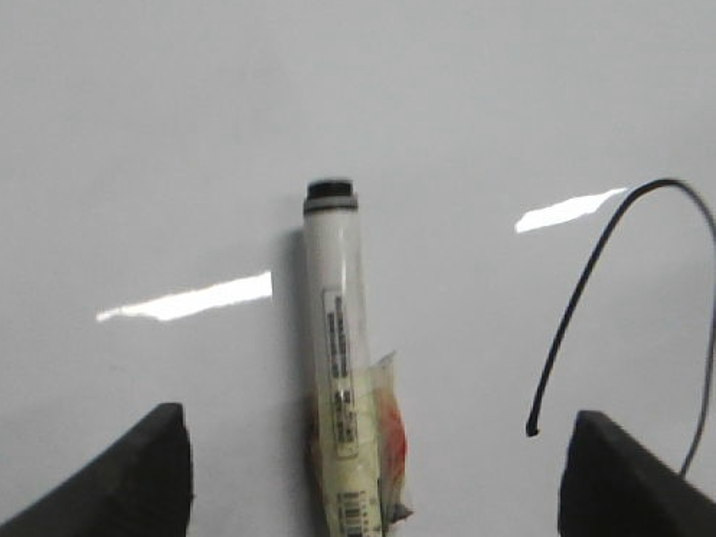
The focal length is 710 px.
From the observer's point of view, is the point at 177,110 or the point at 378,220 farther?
the point at 378,220

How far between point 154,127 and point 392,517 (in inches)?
4.97

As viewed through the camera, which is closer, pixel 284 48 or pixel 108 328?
pixel 108 328

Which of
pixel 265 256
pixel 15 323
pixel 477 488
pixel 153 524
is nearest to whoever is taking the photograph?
pixel 153 524

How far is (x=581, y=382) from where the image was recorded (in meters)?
0.248

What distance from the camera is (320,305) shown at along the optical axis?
18.7 cm

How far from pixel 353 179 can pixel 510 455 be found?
10.4 centimetres

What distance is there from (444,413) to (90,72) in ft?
0.467

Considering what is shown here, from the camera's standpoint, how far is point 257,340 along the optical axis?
0.666ft

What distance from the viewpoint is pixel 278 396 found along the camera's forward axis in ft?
0.672

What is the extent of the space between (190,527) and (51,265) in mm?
99

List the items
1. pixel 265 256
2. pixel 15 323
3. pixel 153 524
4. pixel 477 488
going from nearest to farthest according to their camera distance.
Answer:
pixel 153 524
pixel 15 323
pixel 265 256
pixel 477 488

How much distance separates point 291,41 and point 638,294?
0.155m

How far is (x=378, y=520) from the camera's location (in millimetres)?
190

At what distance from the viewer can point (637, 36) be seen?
10.57 inches

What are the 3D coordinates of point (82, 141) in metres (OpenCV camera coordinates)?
(-0.071, -0.033, 0.187)

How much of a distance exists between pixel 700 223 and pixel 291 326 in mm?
172

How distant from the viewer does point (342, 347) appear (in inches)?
7.36

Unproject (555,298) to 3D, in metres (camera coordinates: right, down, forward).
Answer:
(0.069, 0.011, 0.246)

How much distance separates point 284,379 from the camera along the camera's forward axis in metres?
0.206

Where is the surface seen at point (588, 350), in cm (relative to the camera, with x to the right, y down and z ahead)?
(8.2, 2.9, 25.0)

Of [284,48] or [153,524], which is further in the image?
[284,48]

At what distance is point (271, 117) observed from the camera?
0.208m
